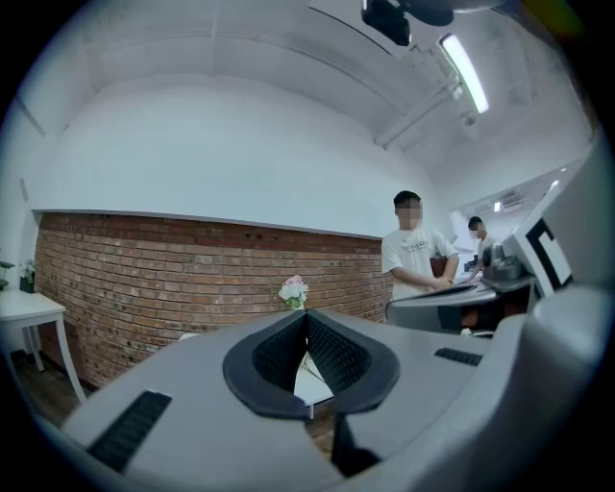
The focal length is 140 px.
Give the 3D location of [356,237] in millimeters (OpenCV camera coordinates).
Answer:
(457, -49, 1274)

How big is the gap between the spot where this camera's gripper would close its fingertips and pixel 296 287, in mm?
684

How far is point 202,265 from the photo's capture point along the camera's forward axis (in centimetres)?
74.7

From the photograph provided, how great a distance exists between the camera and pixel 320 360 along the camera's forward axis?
0.087m

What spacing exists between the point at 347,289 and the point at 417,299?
1.109 meters

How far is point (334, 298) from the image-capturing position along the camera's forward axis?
1063 millimetres

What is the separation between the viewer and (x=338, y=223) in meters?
1.051

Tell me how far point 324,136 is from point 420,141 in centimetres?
204.6

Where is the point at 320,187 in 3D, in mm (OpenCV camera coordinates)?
(112, -418, 1048)

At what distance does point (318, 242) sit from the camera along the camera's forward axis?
1.101 meters

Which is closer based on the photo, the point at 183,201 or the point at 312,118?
the point at 183,201

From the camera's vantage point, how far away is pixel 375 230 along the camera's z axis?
122.1cm

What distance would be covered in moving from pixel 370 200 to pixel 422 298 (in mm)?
1375

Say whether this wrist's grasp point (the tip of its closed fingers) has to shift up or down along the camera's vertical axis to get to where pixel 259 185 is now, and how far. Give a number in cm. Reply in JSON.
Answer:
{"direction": "up", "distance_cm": 41.1}

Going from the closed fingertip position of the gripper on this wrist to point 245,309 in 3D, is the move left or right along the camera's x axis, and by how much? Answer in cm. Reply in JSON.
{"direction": "left", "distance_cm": 37.4}

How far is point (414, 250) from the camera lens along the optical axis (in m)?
0.859

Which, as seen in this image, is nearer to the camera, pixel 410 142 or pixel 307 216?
pixel 307 216

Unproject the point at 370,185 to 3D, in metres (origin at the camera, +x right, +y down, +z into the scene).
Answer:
(0.655, -0.580, 1.338)

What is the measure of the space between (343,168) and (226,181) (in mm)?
987

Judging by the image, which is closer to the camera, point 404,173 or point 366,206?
point 366,206

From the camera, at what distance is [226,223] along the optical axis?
851mm

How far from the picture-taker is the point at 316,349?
93 mm

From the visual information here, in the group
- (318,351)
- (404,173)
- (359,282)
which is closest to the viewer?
(318,351)

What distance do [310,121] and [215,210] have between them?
4.167 feet

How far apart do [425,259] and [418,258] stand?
0.185ft

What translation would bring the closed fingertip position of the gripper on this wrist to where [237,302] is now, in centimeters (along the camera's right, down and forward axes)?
(-41.6, 30.3, 68.1)

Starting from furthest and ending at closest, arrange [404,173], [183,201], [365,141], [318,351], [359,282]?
[404,173] > [365,141] > [359,282] > [183,201] > [318,351]
